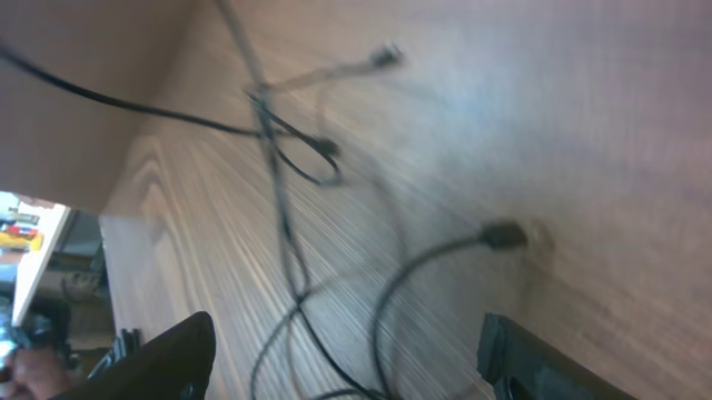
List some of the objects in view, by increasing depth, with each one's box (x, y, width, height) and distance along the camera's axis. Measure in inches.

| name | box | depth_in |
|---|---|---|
| black cable | [369, 221, 158, 178] | 7.2 |
| black cable | [249, 294, 59, 106] | 10.8 |
| black cable | [247, 92, 95, 94] | 11.7 |
| black cable | [216, 0, 162, 400] | 14.8 |

